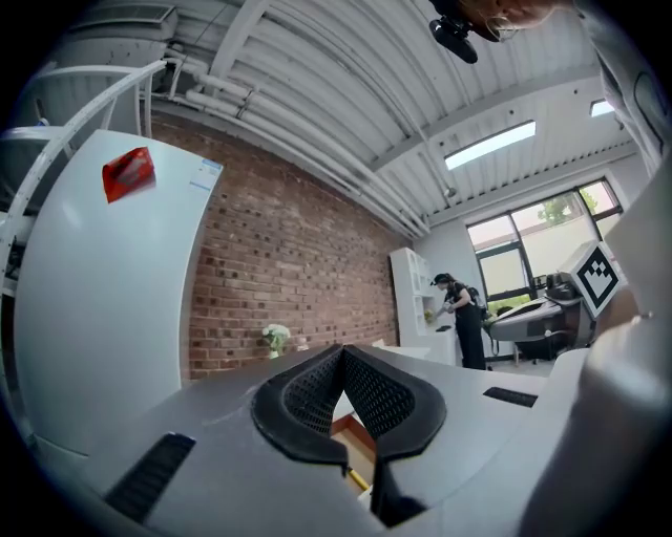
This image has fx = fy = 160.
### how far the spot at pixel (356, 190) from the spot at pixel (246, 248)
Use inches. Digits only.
55.9

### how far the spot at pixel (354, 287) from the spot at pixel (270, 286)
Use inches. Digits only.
33.4

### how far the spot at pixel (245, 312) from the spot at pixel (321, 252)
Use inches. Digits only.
31.5

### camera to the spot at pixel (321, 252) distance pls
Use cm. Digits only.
141.5

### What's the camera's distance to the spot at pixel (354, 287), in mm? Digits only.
1597

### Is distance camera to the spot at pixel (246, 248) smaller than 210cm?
yes

